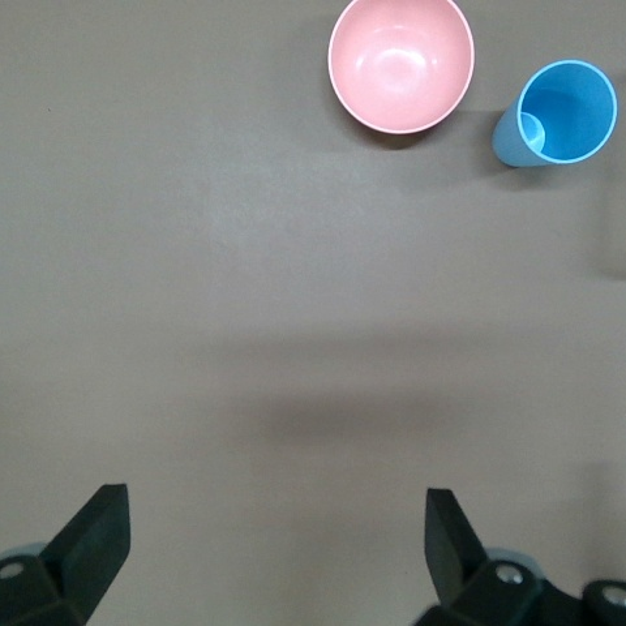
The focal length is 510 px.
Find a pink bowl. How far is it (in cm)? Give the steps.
Pixel: (399, 52)
Endpoints: (329, 67), (472, 67)
Size in pixels = 472 - 329 = 143 px
True size ~ 13.4 cm
Depth = focal length * true size / size in pixels = 510 * 13.4 / 143 = 47.8 cm
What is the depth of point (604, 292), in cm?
54.4
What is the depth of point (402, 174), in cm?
53.1
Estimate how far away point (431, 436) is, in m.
0.57
